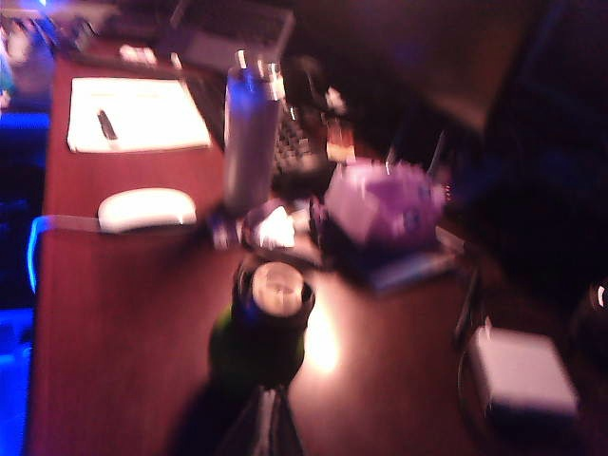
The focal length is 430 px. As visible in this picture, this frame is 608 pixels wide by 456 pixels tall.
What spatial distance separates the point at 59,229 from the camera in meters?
0.520

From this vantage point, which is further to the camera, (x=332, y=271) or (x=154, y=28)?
(x=154, y=28)

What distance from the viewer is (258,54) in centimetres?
105.9

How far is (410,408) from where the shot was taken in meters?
0.385

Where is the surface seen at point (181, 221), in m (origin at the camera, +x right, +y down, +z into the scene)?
(-0.165, -0.006, 0.559)

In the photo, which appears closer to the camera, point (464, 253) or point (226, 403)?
point (226, 403)

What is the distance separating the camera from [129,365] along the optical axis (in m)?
0.380

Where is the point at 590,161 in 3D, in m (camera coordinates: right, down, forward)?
(0.479, -0.112, 0.740)

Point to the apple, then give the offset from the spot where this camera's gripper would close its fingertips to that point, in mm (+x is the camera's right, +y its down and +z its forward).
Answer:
[249,351], offset (-36, 57, 231)

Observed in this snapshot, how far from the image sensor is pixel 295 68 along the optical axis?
0.919 metres

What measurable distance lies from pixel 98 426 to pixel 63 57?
39.11 inches

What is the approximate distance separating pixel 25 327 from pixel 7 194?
0.432 m

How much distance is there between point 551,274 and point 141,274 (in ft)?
1.699

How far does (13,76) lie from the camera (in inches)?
44.32

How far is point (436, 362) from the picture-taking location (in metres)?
0.435

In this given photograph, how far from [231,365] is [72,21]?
129.4 cm

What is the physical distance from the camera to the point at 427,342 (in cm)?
45.5

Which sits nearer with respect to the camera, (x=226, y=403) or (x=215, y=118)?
(x=226, y=403)
